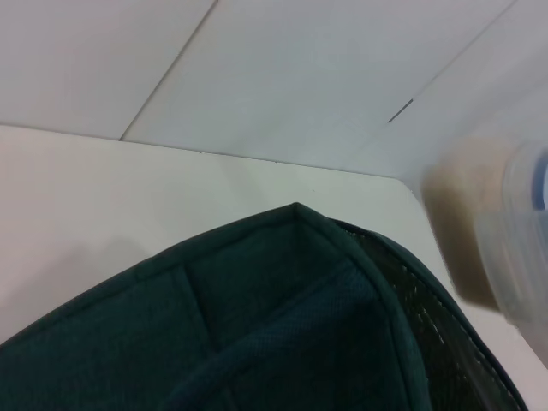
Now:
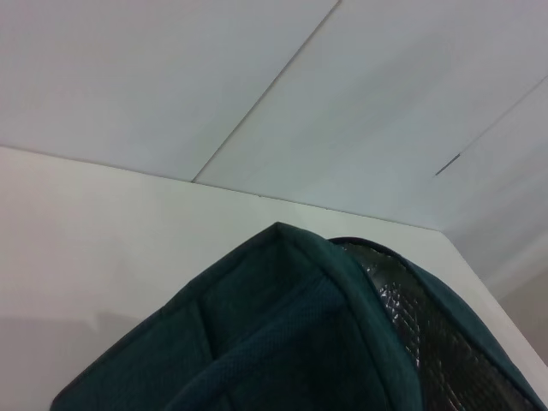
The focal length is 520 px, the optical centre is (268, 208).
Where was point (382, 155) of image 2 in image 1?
[330, 104]
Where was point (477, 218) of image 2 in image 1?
[434, 164]
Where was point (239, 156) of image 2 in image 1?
[171, 110]
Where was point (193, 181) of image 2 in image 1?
[122, 138]
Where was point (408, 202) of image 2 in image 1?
[361, 151]
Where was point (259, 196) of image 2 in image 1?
[200, 152]
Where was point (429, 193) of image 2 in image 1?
[383, 141]
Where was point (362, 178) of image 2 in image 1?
[311, 129]
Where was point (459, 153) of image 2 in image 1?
[412, 99]
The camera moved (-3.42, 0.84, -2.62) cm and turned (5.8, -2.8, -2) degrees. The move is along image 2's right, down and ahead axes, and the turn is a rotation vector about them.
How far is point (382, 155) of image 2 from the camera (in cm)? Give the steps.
Match in image 1: (330, 104)
Lens distortion: small
Corrected for the turn = (330, 104) rotated by (-5.8, 2.8, 2) degrees = (358, 160)
Disparity in x = 358 - 382 = -24 px
Pixels from centre = 358 - 268 = 90 px
Depth = (focal length * move right - pixels from centre * move ahead) / disparity = (520 * (-3.42) - 90 * (-2.62)) / (-24) = (-1778.4 - (-235.8)) / (-24) = -1542.6 / (-24) = 64.3 cm
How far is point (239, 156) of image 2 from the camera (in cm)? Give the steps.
Match in image 1: (171, 110)
Lens distortion: small
Corrected for the turn = (171, 110) rotated by (-5.8, 2.8, 2) degrees = (201, 161)
Disparity in x = 201 - 239 = -38 px
Pixels from centre = 201 - 268 = -67 px
Depth = (focal length * move right - pixels from centre * move ahead) / disparity = (520 * (-3.42) - (-67) * (-2.62)) / (-38) = (-1778.4 - 175.54) / (-38) = -1953.94 / (-38) = 51.4 cm
